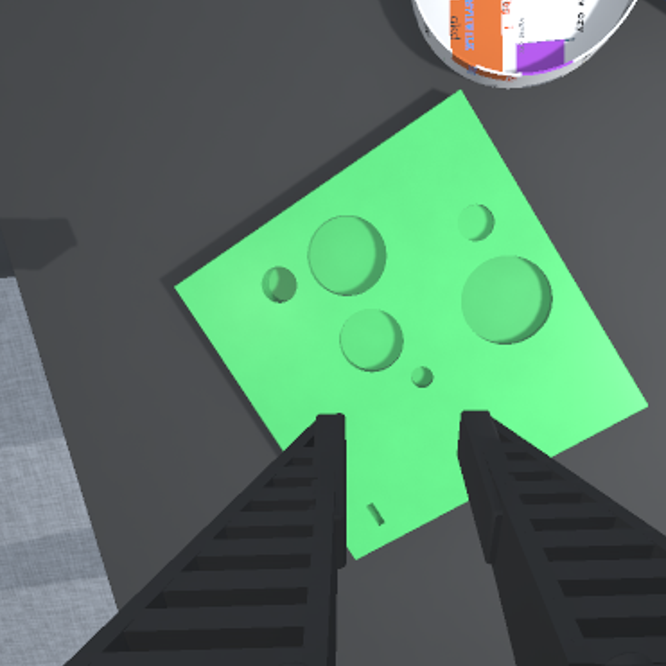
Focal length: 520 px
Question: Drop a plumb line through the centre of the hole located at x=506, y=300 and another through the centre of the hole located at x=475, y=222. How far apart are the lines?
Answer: 0.047 meters.

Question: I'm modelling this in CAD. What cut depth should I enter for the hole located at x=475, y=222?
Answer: 0.004 meters.

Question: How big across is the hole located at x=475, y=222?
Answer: 0.020 meters.

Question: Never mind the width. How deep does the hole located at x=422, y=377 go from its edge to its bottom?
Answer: 0.006 meters.

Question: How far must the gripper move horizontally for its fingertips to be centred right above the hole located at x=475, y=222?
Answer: 0.065 meters.

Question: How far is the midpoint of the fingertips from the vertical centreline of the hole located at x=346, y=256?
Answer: 0.054 meters.

